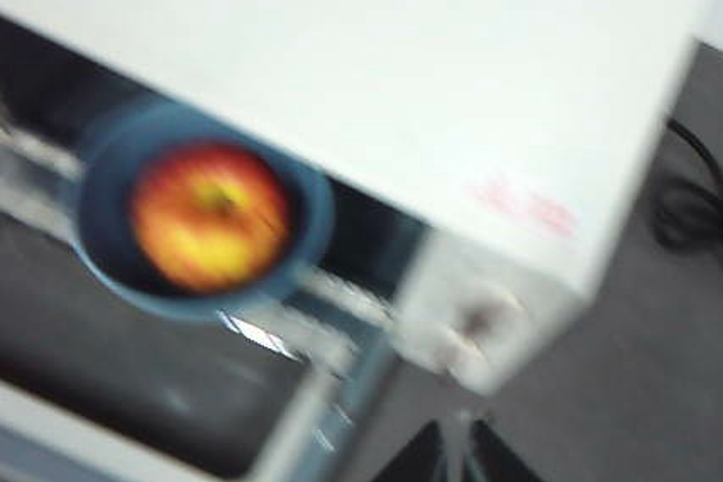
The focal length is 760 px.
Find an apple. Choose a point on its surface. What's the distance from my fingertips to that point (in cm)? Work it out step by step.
Where the fingertips would meet: pixel (459, 438), depth ≈ 13.4 cm
Apple: pixel (207, 200), depth ≈ 35.9 cm
Ahead = object depth - fingertip depth = 35.9 - 13.4 = 22.5 cm
Right of the fingertips ≈ -11.9 cm
Down from the fingertips ≈ -6.9 cm
Straight-line distance = √(ahead² + right² + down²) = √(22.5² + (-11.9)² + (-6.9)²) = 26.4 cm
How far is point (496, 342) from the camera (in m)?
0.41
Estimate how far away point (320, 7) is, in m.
0.34
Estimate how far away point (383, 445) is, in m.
0.49
